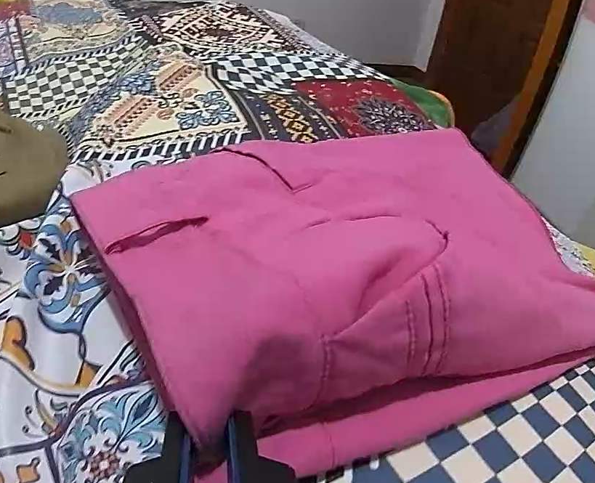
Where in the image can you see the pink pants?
(329, 282)

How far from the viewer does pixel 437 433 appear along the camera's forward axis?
138 millimetres

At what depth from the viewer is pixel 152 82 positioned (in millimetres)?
378

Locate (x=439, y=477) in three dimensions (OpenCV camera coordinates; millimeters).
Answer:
(49, 72, 124)

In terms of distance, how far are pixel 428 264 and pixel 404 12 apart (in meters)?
2.38

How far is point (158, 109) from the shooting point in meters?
0.36

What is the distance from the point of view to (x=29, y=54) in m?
0.51

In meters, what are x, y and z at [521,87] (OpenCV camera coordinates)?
(1.073, -0.751, 1.839)

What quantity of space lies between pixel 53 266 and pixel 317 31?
1999 mm

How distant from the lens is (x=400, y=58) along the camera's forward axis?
233.3 centimetres

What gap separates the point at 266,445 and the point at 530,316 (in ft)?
0.37

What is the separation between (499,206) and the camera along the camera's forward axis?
0.30 metres

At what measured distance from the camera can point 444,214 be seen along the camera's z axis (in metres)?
0.27

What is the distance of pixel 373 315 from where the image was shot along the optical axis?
13.4 cm

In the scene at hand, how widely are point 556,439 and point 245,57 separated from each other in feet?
1.60

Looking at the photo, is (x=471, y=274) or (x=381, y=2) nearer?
(x=471, y=274)

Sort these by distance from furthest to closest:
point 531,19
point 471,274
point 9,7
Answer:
point 531,19 → point 9,7 → point 471,274

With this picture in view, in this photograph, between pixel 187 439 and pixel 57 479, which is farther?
pixel 57 479
